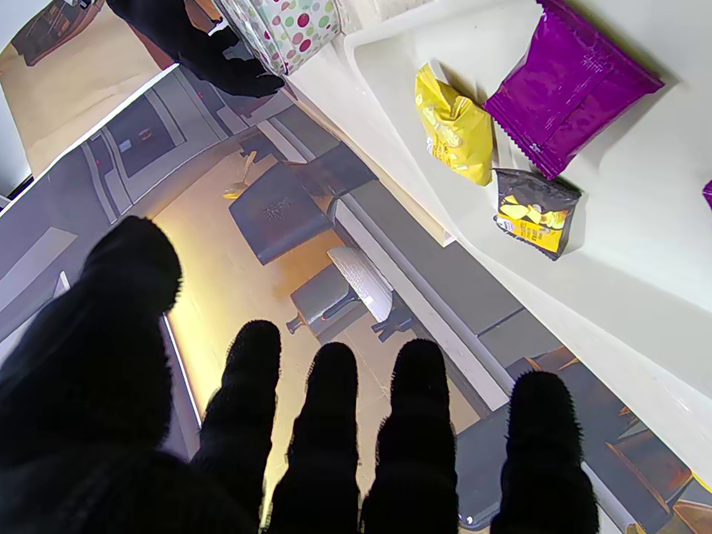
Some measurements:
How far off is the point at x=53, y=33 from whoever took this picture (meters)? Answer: 2.335m
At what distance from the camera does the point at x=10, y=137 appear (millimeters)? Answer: 2187mm
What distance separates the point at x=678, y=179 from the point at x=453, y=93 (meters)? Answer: 0.142m
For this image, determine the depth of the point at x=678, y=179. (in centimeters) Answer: 19.6cm
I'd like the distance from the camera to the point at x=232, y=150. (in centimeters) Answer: 82.2cm
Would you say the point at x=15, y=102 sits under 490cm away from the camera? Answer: Yes
